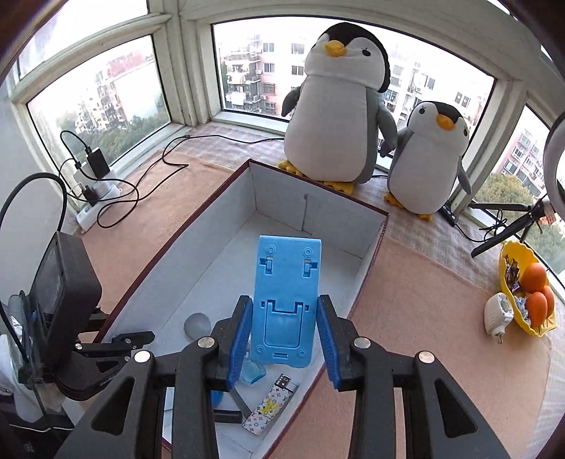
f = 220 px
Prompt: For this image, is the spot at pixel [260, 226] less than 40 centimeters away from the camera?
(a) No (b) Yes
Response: (b) Yes

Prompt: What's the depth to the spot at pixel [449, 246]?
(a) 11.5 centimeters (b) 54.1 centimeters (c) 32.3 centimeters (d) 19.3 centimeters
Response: (c) 32.3 centimeters

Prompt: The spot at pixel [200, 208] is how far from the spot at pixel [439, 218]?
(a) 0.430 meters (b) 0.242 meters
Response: (a) 0.430 meters

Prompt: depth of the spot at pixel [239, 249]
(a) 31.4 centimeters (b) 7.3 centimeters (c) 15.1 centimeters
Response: (a) 31.4 centimeters

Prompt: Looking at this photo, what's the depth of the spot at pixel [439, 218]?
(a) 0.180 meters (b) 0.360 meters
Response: (b) 0.360 meters

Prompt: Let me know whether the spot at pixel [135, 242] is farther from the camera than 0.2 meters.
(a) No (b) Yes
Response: (b) Yes

